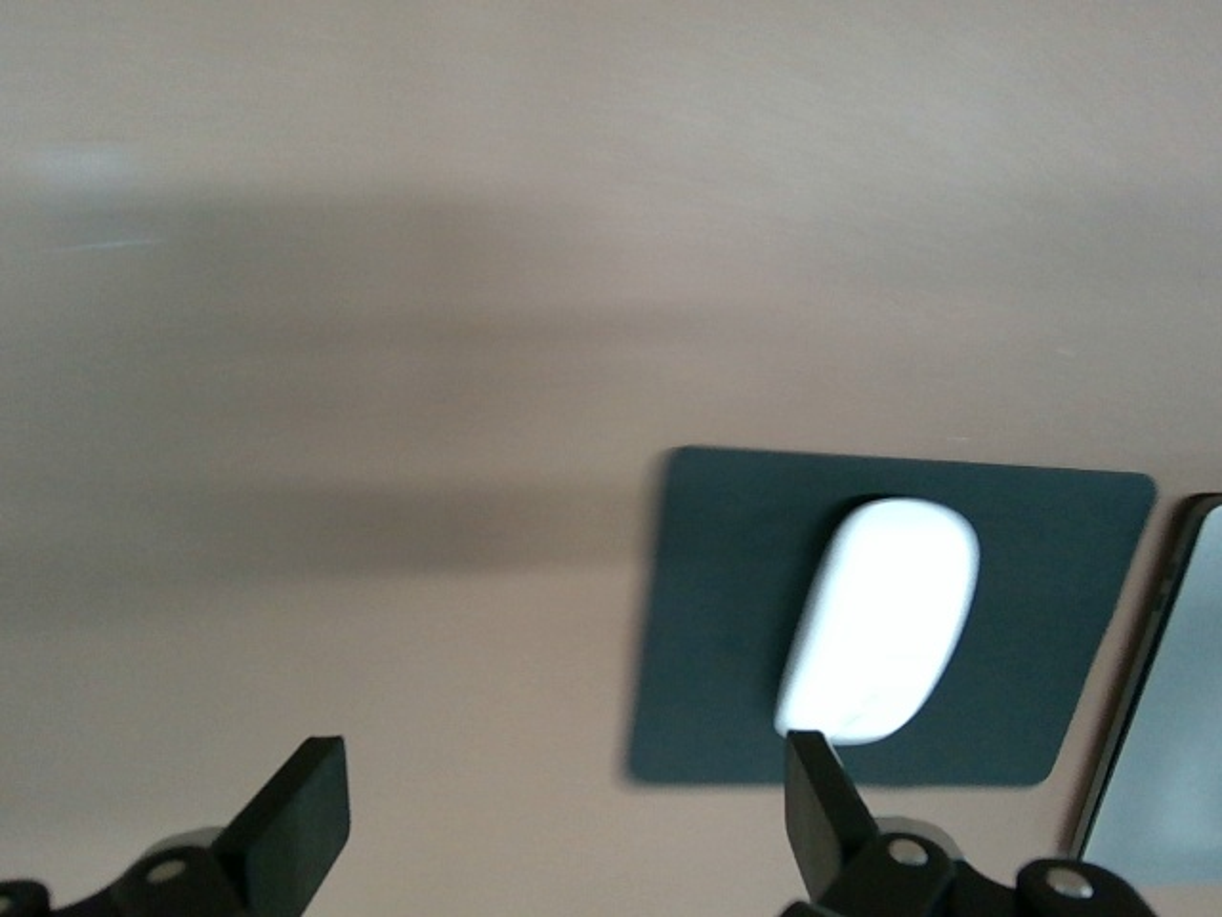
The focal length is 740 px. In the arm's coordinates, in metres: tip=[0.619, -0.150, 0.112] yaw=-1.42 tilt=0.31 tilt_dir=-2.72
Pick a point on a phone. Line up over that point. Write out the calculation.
Phone: pixel (1152, 812)
Spot straight below the gripper: (560, 511)
Gap right in the image ≈ 0.276 m
Gap up in the image ≈ -0.171 m
Image right, in the arm's axes = (cos(yaw), sin(yaw)) = (cos(-1.42), sin(-1.42)) = (0.150, -0.989)
Image up, in the arm's axes = (-sin(yaw), cos(yaw)) = (0.989, 0.150)
Move = gap right * image right + gap up * image up = 0.276 * (0.150, -0.989) + (-0.171) * (0.989, 0.150) = (-0.128, -0.299) m
Target = tip + move = (0.619, -0.150) + (-0.128, -0.299) = (0.491, -0.449) m
Distance to move = sqrt((-0.128)^2 + (-0.299)^2) = 0.325 m
Lined up before moving (within 0.02 m)? 0.325 >= 0.02, so no
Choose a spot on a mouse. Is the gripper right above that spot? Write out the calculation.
Mouse: pixel (892, 587)
Spot straight below the gripper: (560, 511)
Gap right in the image ≈ 0.121 m
Gap up in the image ≈ -0.027 m
Image right, in the arm's axes = (cos(yaw), sin(yaw)) = (cos(-1.42), sin(-1.42)) = (0.150, -0.989)
Image up, in the arm's axes = (-sin(yaw), cos(yaw)) = (0.989, 0.150)
Move = gap right * image right + gap up * image up = 0.121 * (0.150, -0.989) + (-0.027) * (0.989, 0.150) = (-0.009, -0.124) m
Target = tip + move = (0.619, -0.150) + (-0.009, -0.124) = (0.610, -0.274) m
Distance to move = sqrt((-0.009)^2 + (-0.124)^2) = 0.124 m
Lined up (within 0.02 m)? 0.124 >= 0.02, so no
